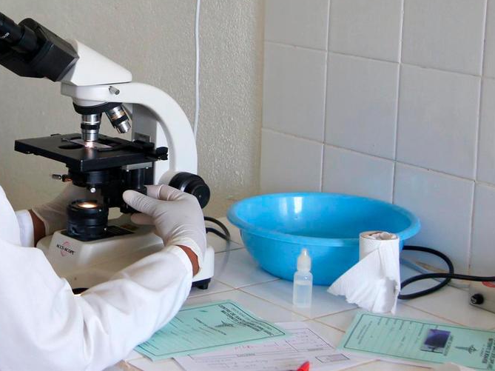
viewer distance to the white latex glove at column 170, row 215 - 1.73 m
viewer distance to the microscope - 1.80 m
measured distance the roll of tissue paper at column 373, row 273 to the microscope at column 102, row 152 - 0.37 m
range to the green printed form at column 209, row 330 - 1.66 m
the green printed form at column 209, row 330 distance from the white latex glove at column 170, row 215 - 0.15 m
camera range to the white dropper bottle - 1.74 m
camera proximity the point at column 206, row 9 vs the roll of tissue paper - The roll of tissue paper
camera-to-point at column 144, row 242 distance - 1.80 m
